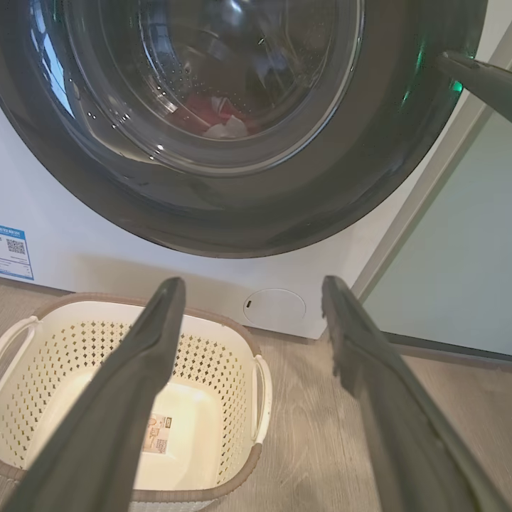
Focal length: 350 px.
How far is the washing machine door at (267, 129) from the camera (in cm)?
39.3
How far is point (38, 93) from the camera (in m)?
0.390
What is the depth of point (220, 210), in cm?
46.1
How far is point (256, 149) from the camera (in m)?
0.435
